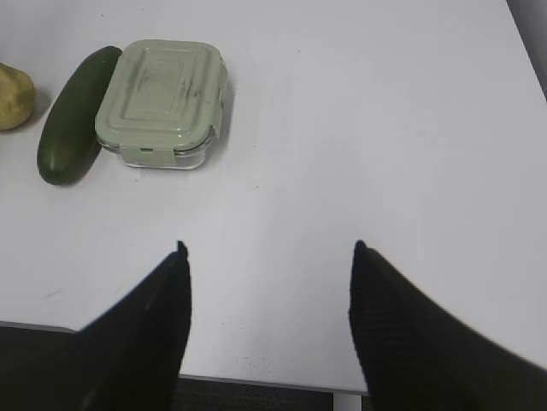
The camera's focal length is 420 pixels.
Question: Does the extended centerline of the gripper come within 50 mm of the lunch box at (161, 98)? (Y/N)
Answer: N

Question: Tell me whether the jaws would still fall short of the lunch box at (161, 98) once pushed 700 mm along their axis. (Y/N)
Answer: N

